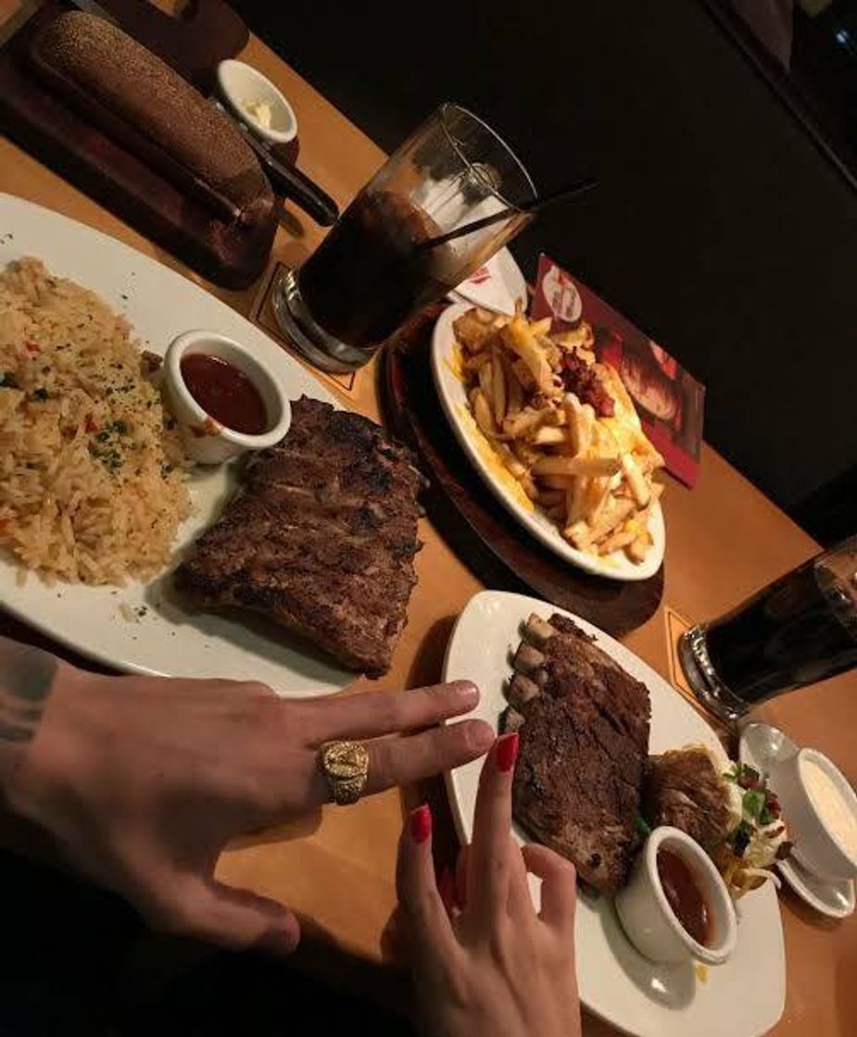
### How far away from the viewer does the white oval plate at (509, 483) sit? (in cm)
Around 90 cm

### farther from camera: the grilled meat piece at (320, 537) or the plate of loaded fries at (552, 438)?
The plate of loaded fries

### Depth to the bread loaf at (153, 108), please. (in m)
Around 0.82 m

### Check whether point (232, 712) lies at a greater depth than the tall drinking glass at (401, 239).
No

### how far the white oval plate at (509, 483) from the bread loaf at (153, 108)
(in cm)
Around 30 cm

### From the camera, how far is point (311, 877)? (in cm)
Around 69 cm

